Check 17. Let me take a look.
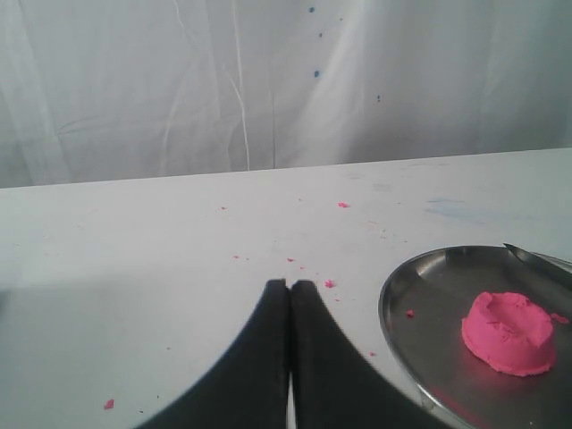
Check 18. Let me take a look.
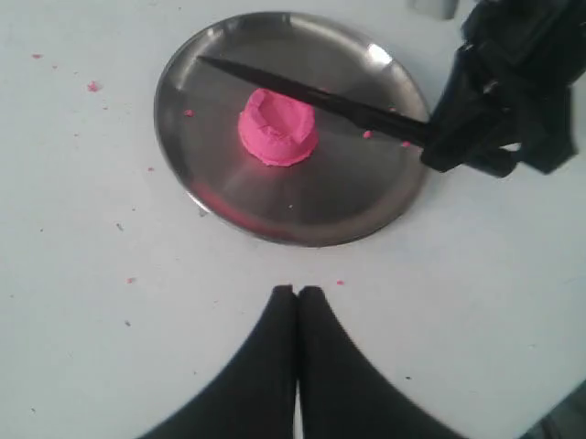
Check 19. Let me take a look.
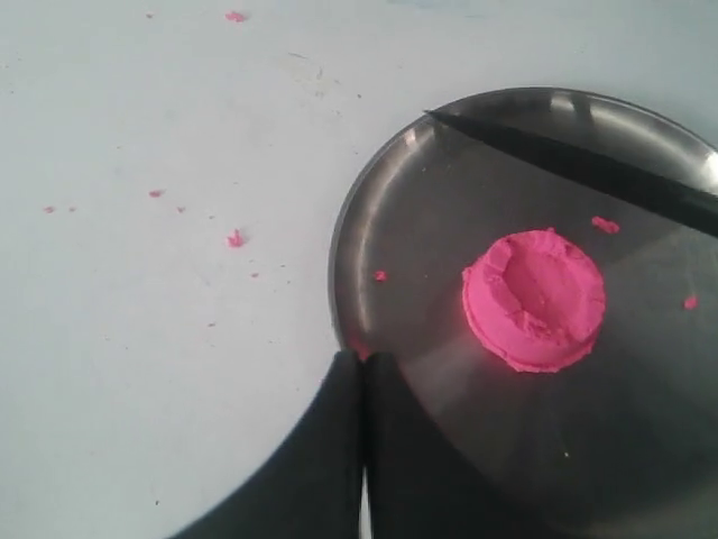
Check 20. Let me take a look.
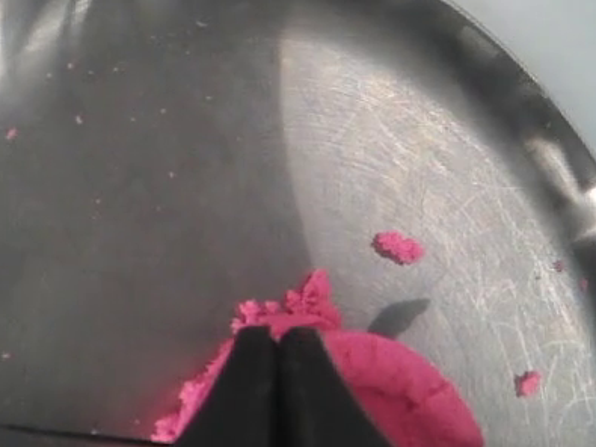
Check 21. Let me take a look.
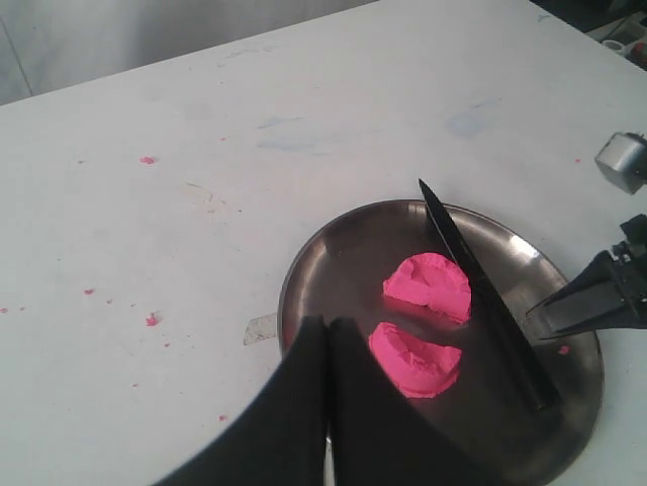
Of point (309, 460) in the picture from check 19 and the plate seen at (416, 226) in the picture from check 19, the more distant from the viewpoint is the plate seen at (416, 226) in the picture from check 19.
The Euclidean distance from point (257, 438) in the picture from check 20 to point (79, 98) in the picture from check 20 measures 12 centimeters.
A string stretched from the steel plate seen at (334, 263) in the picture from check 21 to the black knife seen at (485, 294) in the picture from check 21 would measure 13 centimeters.
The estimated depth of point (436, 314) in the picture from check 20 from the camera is 22 centimeters.
